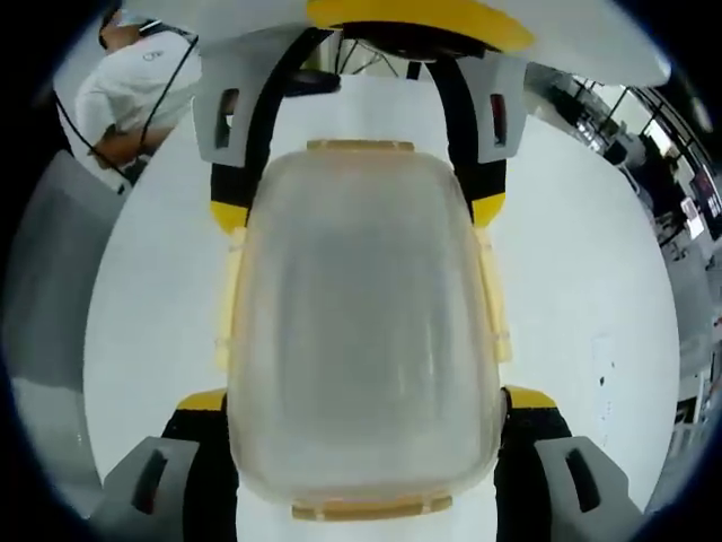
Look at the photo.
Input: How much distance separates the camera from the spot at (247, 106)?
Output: 0.061 m
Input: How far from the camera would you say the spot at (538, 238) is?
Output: 0.198 m
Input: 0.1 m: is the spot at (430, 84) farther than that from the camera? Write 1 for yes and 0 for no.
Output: 1
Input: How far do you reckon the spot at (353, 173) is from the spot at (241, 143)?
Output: 0.075 m
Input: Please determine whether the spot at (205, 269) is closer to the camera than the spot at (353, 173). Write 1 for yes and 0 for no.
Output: 0
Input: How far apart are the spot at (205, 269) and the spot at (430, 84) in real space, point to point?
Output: 0.456 m
